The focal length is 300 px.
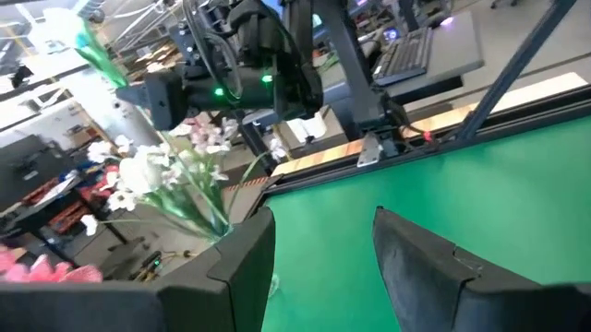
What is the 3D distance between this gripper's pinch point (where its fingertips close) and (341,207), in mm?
516

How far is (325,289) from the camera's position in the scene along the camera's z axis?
18.24 inches

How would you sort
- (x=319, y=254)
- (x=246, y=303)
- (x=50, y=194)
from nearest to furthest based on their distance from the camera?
(x=246, y=303), (x=319, y=254), (x=50, y=194)

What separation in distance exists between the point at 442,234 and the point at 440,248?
1.349ft

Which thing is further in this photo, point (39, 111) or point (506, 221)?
point (39, 111)

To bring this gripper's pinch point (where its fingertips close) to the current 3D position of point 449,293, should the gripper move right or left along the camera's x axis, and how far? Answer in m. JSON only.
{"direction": "right", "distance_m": 0.021}

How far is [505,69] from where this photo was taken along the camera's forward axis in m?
0.489

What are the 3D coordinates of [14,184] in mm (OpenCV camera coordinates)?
(-2314, 134, 2415)

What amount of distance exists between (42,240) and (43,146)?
839 mm

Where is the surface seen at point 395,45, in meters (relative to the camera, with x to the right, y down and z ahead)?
(0.360, -0.454, 1.099)

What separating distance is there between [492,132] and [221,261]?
0.618 m

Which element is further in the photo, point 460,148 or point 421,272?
point 460,148

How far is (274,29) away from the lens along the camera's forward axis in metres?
0.385

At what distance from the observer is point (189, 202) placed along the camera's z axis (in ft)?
1.453

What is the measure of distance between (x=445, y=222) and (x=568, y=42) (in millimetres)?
2722

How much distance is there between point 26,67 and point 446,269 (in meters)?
6.271

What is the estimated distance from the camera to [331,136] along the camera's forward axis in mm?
3172

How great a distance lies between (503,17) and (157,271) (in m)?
4.413

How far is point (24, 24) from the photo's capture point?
4081mm

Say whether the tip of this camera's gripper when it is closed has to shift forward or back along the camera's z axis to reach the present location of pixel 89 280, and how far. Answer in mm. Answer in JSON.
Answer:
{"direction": "forward", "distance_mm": 73}

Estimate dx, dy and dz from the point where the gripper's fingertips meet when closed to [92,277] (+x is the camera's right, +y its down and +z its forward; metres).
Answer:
(-0.140, 0.050, 0.077)

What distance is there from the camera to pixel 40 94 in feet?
15.179

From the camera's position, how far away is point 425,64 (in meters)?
0.829

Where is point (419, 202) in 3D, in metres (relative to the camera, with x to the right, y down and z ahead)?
(0.210, 0.059, 0.516)

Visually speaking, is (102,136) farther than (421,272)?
Yes

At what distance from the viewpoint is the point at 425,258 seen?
7.0 cm

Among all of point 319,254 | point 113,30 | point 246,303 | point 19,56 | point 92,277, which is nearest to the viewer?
point 246,303
